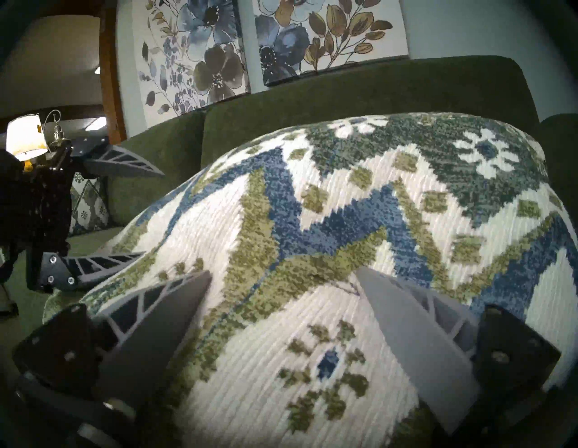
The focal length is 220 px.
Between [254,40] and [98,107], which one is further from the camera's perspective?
[98,107]

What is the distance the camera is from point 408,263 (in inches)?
3.66

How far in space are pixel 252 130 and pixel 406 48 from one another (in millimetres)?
661

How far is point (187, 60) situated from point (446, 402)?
1489 mm

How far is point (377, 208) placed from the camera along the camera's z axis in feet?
0.355

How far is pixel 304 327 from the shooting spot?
0.075m

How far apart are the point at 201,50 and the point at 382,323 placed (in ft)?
4.577

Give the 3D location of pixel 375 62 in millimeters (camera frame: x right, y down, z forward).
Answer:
(345, -613, 756)

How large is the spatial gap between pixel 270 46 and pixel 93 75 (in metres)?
3.565

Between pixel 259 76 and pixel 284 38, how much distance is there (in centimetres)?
20.4

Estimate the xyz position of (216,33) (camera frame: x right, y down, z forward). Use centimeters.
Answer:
(-34.0, -93.7, 94.5)

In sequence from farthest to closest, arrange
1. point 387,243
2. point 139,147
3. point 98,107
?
point 98,107
point 139,147
point 387,243

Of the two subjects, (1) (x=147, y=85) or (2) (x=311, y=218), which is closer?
(2) (x=311, y=218)

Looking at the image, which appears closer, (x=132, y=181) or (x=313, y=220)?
(x=313, y=220)

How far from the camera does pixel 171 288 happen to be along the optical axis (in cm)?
8.0

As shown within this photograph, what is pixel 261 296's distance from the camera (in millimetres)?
86

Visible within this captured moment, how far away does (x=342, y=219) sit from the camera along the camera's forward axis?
110mm

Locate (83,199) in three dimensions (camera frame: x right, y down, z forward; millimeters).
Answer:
(-919, -101, 861)

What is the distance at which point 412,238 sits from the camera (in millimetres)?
96

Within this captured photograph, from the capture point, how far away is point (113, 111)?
55.23 inches

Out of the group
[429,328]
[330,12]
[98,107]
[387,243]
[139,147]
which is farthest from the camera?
[98,107]

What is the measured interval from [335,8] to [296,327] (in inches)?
43.75

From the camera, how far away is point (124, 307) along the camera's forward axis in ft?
0.216
